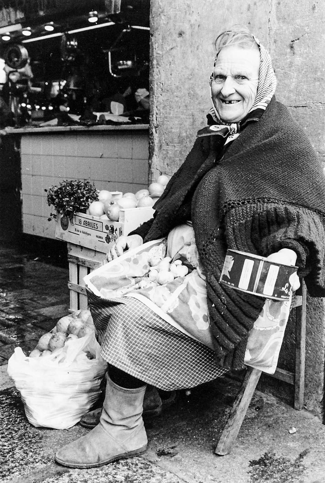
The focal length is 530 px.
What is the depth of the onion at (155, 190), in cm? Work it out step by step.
Opposite edges: (147, 189), (164, 189)
True size ≈ 12.0 cm
Size in the image = 164 - 147 = 17 px
Depth = focal length · true size / size in the image = 530 · 12.0 / 17 = 374.1 cm
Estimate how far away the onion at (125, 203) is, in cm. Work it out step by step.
Opposite edges: (117, 203), (136, 203)
True size ≈ 14.1 cm
Size in the image = 136 - 117 = 19 px
Depth = focal length · true size / size in the image = 530 · 14.1 / 19 = 393.3 cm
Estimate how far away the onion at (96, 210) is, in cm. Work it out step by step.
Opposite edges: (87, 210), (104, 210)
True size ≈ 12.7 cm
Size in the image = 104 - 87 = 17 px
Depth = focal length · true size / size in the image = 530 · 12.7 / 17 = 395.9 cm
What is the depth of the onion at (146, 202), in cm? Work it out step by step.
Opposite edges: (137, 203), (154, 202)
True size ≈ 12.4 cm
Size in the image = √((154 - 137)² + (203 - 202)²) = 17 px
Depth = focal length · true size / size in the image = 530 · 12.4 / 17 = 386.6 cm
